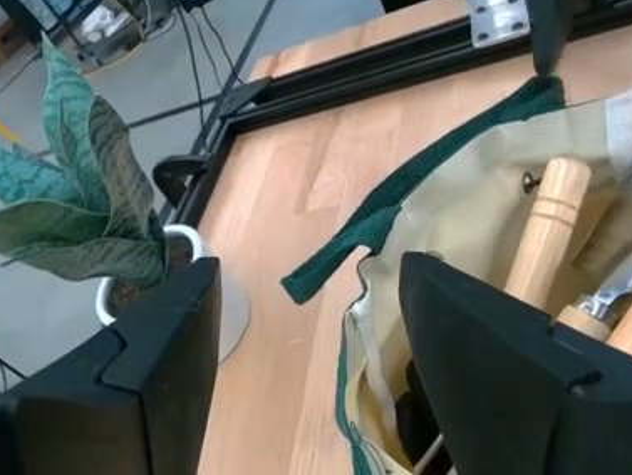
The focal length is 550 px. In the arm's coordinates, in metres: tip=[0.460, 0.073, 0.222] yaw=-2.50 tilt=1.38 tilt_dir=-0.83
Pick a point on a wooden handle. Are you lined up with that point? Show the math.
Wooden handle: pixel (565, 178)
Where the gripper would land if it went straight down: below the picture
Error right in the picture ≈ 0.082 m
Error up in the picture ≈ 0.102 m
Picture right, in the arm's axes = (cos(yaw), sin(yaw)) = (cos(-2.50), sin(-2.50)) = (-0.801, -0.598)
Picture up, in the arm's axes = (-sin(yaw), cos(yaw)) = (0.598, -0.801)
Move = error right * picture right + error up * picture up = 0.082 * (-0.801, -0.598) + 0.102 * (0.598, -0.801) = (-0.005, -0.131) m
Goal = tip + move = (0.460, 0.073) + (-0.005, -0.131) = (0.455, -0.058) m
Length of the move = sqrt((-0.005)^2 + (-0.131)^2) = 0.131 m
Lined up (within 0.02 m)? 0.131 >= 0.02, so no
